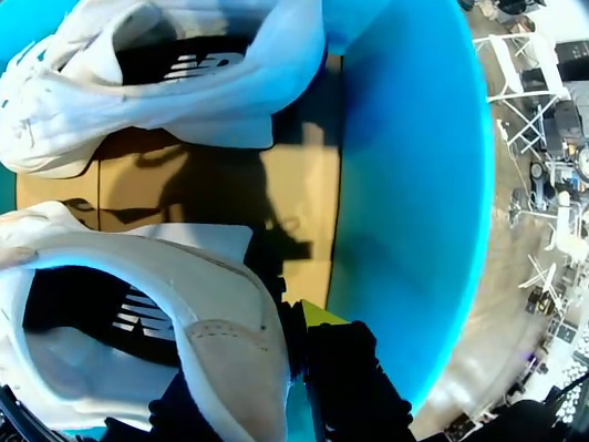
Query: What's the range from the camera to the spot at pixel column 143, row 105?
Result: 3.0 inches.
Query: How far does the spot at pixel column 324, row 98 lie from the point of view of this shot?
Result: 7.1 inches.
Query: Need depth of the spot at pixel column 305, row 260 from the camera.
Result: 7.8 inches.
